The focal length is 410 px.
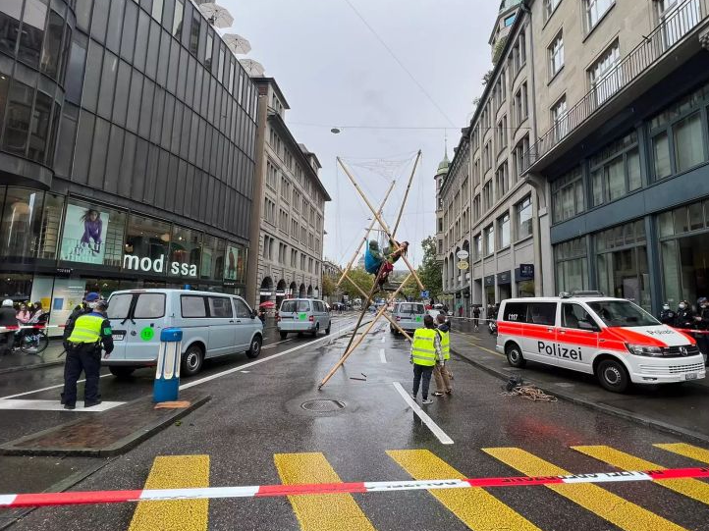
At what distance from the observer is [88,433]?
5609mm

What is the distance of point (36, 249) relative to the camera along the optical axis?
1877 cm

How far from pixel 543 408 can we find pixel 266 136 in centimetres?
4131

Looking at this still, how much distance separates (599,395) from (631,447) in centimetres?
306

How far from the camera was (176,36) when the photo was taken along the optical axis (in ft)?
92.3

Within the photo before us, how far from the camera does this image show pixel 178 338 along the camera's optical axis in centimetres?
733

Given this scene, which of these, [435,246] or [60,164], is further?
[435,246]

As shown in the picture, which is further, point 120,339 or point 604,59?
point 604,59

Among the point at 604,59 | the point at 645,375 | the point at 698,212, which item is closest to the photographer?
the point at 645,375

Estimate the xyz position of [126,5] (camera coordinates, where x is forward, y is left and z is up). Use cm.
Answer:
(2379, 1261, 1453)

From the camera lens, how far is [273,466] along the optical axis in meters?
4.68

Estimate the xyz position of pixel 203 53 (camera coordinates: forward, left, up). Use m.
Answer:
(31.06, 10.96, 15.65)

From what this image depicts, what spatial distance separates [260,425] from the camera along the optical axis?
6.29m

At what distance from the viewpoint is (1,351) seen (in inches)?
548

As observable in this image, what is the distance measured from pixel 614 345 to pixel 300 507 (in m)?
7.25

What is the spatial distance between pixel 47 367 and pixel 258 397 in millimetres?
7656

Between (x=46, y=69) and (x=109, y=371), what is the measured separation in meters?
14.8

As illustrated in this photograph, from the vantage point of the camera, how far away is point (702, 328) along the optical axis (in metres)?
10.5

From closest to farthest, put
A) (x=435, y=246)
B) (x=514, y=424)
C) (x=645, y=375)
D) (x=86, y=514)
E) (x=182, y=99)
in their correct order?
(x=86, y=514), (x=514, y=424), (x=645, y=375), (x=182, y=99), (x=435, y=246)

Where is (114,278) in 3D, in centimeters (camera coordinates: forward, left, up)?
(2283, 1246, -64)

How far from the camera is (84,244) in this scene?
21.1 metres

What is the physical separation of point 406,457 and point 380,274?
557cm

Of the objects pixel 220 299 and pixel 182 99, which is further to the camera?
pixel 182 99
